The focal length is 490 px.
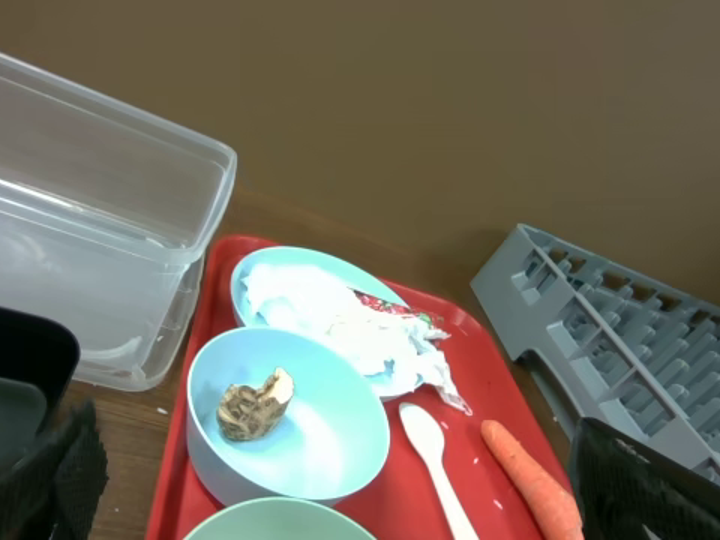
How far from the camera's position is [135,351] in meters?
0.301

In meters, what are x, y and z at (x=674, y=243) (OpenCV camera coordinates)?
(0.445, -0.037, 0.709)

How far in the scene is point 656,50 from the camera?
559 mm

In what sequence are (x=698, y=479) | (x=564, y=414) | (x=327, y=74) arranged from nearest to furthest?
(x=698, y=479), (x=564, y=414), (x=327, y=74)

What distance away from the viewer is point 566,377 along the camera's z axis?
1.539 ft

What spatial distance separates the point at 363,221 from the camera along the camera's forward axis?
63.1 centimetres

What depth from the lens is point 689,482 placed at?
0.226ft

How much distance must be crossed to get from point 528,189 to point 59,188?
0.526 metres

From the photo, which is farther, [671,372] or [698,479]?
[671,372]

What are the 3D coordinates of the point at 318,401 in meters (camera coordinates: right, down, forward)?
(-0.028, 0.088, 0.325)

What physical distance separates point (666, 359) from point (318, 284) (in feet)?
1.762

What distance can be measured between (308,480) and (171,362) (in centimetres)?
11.7

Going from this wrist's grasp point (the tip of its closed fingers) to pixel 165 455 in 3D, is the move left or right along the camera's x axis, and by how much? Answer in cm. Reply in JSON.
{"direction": "left", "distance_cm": 9.6}

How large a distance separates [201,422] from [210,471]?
0.041 metres

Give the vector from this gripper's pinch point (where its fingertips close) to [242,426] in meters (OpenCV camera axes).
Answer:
(-0.061, 0.055, 0.177)

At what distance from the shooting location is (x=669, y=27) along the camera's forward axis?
0.546 metres

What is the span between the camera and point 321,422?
319mm

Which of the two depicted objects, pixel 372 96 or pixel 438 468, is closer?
pixel 438 468

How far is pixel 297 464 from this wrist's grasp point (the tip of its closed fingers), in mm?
215

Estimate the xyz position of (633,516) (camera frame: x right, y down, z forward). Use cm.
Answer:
(4.3, 3.9, 7.8)

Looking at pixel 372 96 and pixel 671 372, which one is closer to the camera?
pixel 372 96

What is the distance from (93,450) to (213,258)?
1.093 feet

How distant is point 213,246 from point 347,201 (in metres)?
0.227

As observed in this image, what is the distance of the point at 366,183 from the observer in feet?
1.980

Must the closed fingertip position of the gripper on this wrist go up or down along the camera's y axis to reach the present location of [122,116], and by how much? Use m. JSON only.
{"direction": "up", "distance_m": 0.150}

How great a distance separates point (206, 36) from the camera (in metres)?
0.491

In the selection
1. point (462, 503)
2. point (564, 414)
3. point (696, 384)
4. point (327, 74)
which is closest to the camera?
point (462, 503)
